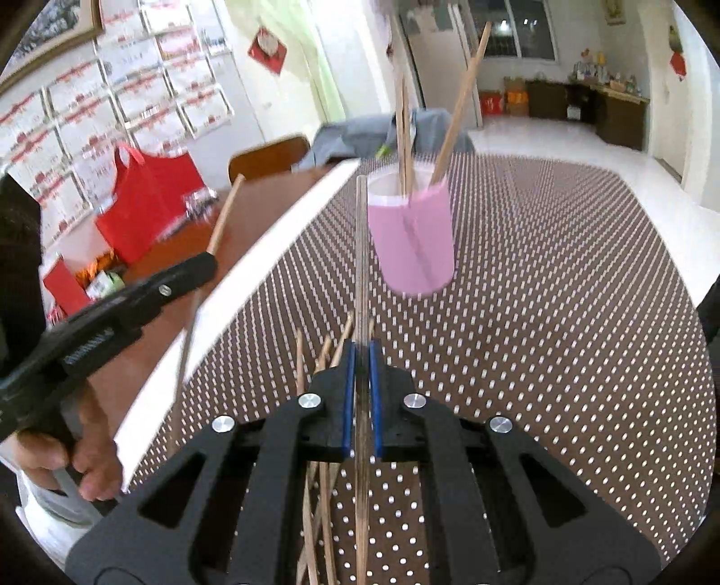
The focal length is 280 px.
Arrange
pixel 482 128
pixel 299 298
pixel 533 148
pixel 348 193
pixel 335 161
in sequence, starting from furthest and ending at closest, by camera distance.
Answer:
pixel 482 128 > pixel 533 148 > pixel 335 161 > pixel 348 193 > pixel 299 298

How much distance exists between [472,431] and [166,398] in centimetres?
33.4

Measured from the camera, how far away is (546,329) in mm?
205

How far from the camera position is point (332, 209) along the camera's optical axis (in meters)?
0.47

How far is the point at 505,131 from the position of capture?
8.898 ft

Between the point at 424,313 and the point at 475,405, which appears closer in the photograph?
the point at 475,405

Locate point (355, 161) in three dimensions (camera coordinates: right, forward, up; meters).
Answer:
(-0.009, 0.650, 0.291)

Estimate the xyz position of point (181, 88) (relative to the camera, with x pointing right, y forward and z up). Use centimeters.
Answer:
(-78.2, 82.5, 84.0)

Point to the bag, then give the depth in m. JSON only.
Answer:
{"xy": [144, 203], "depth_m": 0.661}

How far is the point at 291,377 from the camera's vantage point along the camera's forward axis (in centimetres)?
24.4

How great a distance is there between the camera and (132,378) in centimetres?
28.8

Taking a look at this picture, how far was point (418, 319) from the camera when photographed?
0.841 ft

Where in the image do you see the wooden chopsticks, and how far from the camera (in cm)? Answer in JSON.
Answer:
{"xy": [326, 509], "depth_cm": 14.5}

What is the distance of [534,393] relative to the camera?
0.556ft

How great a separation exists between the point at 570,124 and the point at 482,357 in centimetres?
447.1

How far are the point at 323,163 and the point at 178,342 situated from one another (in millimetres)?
601

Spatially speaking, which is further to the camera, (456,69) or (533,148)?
(456,69)

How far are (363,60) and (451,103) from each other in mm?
1684

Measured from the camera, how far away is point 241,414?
0.730ft
